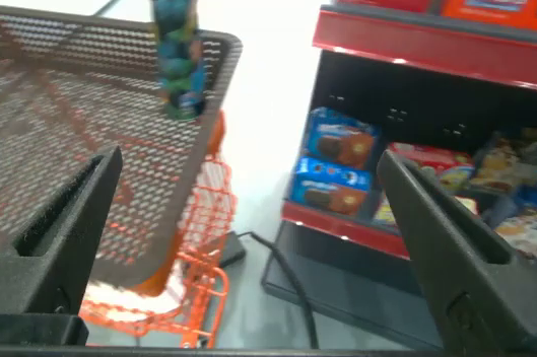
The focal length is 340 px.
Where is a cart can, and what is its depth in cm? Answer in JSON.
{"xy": [178, 53], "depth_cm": 35.5}
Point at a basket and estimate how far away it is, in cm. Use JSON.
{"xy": [20, 114], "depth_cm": 45.3}
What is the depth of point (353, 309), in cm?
91.6
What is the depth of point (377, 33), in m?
0.366
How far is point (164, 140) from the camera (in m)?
0.417
